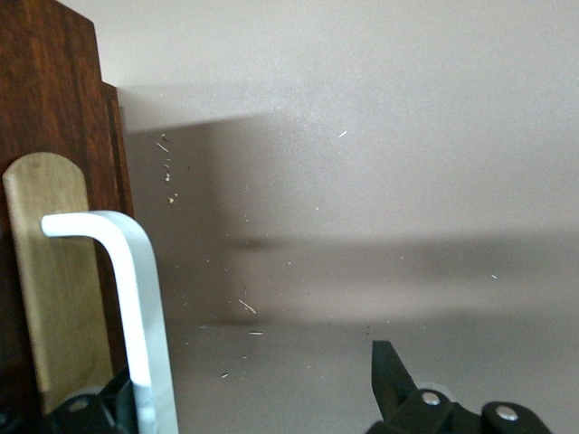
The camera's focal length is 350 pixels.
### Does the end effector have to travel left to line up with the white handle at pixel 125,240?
Yes

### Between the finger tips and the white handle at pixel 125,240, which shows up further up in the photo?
The white handle at pixel 125,240

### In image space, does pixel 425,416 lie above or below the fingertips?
Below

